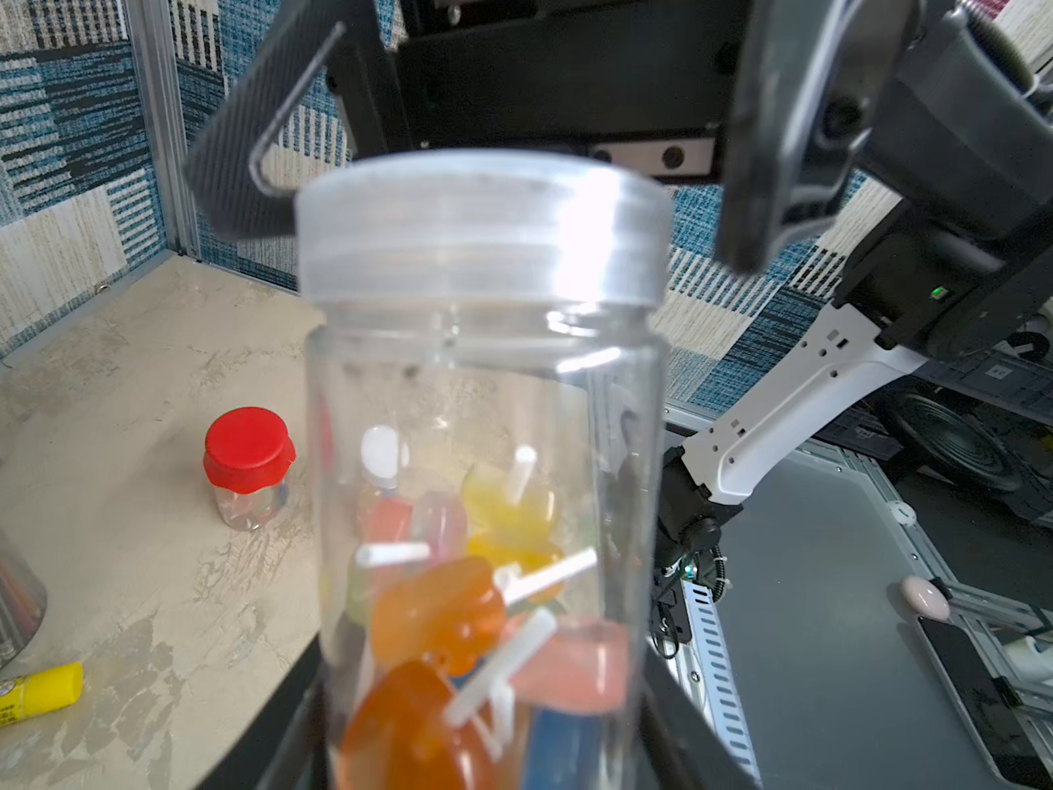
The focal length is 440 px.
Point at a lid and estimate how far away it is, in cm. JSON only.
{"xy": [249, 456], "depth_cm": 37.1}
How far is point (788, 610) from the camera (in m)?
0.542
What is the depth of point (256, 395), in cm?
54.1
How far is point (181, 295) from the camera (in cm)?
62.3
